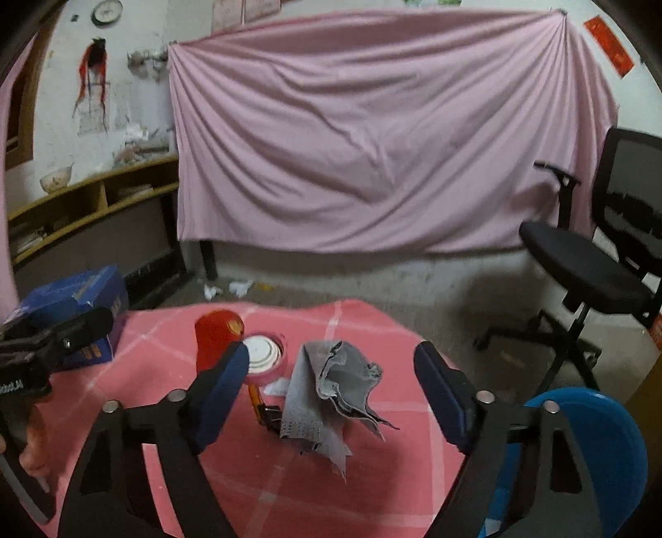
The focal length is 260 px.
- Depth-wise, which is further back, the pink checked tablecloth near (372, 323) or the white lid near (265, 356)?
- Out of the pink checked tablecloth near (372, 323) and the white lid near (265, 356), the one further from the camera is the pink checked tablecloth.
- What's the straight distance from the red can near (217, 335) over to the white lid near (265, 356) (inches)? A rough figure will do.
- The actual distance between the red can near (217, 335) and the white lid near (265, 356) is close to 2 inches.
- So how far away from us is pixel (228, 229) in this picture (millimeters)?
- The camera is separated from pixel (228, 229) by 1101 millimeters.
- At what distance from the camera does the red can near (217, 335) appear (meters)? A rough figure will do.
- The red can near (217, 335) lies at roughly 0.20 meters from the camera.
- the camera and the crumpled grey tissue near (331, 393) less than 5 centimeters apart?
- No
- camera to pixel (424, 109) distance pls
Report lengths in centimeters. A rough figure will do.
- In this image, the depth of pixel (424, 109) is roughly 71 centimeters.
